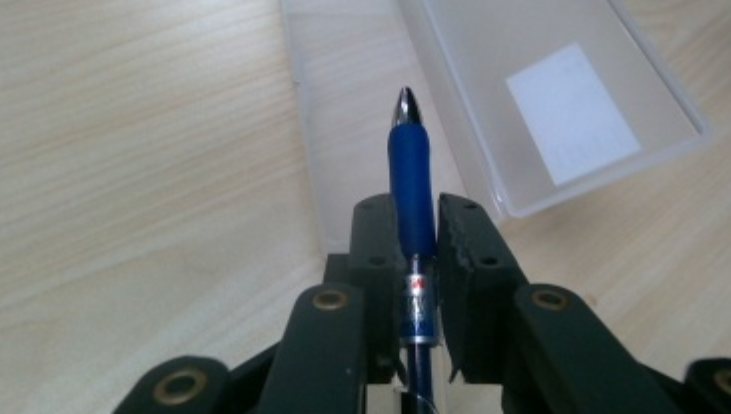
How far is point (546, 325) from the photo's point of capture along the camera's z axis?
0.066 meters

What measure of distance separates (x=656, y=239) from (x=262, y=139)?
0.608 ft

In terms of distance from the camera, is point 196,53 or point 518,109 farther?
point 196,53

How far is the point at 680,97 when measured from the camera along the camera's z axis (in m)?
0.150

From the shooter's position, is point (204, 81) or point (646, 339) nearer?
point (646, 339)

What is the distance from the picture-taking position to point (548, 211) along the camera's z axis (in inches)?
7.68

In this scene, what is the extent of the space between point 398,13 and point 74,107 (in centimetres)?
16.9

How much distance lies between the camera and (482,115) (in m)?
0.191

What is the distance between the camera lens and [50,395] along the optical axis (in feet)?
0.442

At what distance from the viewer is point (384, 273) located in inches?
3.14

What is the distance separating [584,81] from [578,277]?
8.1 centimetres

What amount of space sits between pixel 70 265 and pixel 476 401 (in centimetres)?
15.1

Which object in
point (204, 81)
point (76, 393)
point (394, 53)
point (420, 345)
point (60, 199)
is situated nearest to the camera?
point (420, 345)

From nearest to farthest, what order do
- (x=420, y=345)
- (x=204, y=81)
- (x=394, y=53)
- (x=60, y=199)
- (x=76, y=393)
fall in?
(x=420, y=345)
(x=76, y=393)
(x=60, y=199)
(x=204, y=81)
(x=394, y=53)

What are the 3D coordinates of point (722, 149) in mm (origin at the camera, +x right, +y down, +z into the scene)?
(197, -32, 233)

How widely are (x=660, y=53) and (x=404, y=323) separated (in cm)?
27.9

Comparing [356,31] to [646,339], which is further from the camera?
[356,31]

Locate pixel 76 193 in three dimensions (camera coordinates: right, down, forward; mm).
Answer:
(-111, -5, 167)

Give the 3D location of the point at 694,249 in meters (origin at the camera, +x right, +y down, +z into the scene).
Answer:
(0.153, 0.020, 0.197)

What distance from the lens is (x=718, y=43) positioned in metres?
0.283

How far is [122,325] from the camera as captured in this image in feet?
0.483

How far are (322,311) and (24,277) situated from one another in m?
0.136

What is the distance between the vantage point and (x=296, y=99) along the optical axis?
0.205 metres
